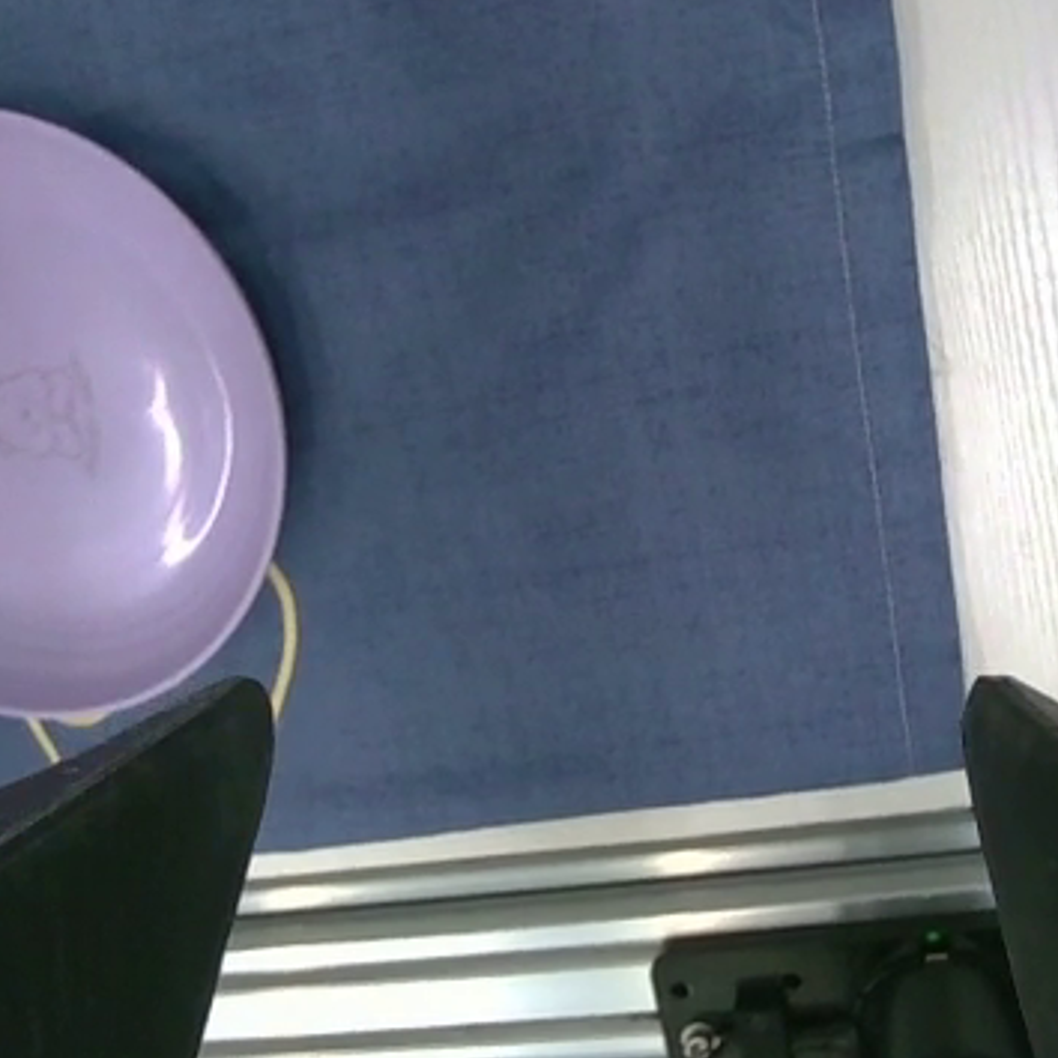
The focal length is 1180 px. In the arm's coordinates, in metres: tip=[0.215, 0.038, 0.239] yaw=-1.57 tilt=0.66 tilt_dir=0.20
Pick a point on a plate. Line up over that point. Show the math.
Plate: pixel (28, 506)
Spot straight below the gripper: (728, 433)
Error right in the image ≈ -0.241 m
Error up in the image ≈ -0.033 m
Image right, in the arm's axes = (cos(yaw), sin(yaw)) = (cos(-1.57), sin(-1.57)) = (0.001, -1.000)
Image up, in the arm's axes = (-sin(yaw), cos(yaw)) = (1.000, 0.001)
Move = error right * image right + error up * image up = -0.241 * (0.001, -1.000) + (-0.033) * (1.000, 0.001) = (-0.033, 0.241) m
Goal = tip + move = (0.215, 0.038) + (-0.033, 0.241) = (0.182, 0.279) m
Length of the move = sqrt((-0.033)^2 + 0.241^2) = 0.243 m
Lined up before moving (within 0.02 m)? 0.243 >= 0.02, so no
